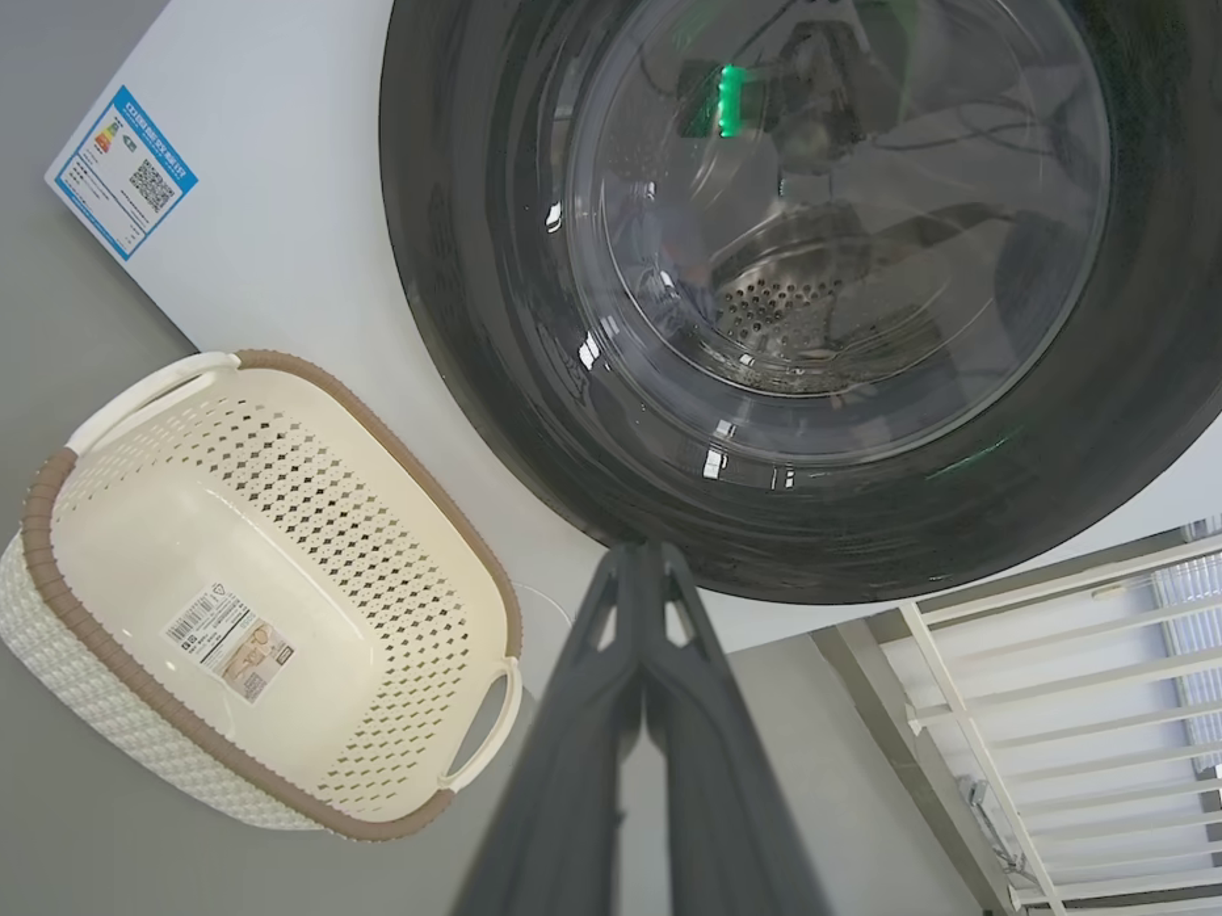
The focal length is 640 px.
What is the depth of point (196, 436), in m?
0.433
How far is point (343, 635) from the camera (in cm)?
50.9
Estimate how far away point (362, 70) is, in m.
0.341
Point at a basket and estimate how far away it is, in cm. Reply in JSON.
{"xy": [255, 595], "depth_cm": 46.5}
